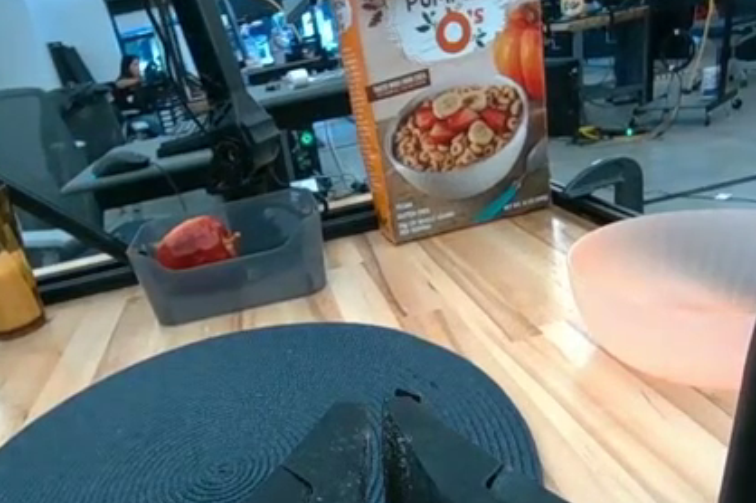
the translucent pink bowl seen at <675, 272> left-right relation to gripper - Right.
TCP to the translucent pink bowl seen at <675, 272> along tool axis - 0.342 metres.
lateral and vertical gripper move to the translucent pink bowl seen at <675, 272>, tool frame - Right by 0.266 metres, then down by 0.074 metres.
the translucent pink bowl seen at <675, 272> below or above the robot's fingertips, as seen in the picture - Above.
